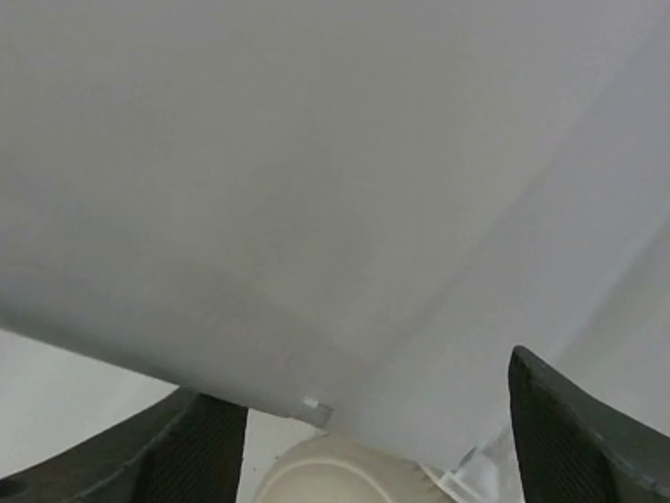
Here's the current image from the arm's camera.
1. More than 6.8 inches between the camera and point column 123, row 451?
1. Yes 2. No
2.
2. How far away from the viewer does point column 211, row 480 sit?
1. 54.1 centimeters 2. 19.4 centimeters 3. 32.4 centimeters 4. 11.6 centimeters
4.
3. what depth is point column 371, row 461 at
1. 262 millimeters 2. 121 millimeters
1.
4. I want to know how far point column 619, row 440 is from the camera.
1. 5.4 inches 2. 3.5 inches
2.
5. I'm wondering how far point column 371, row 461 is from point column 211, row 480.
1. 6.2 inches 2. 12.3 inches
1.
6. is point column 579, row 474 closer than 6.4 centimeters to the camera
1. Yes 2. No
2.
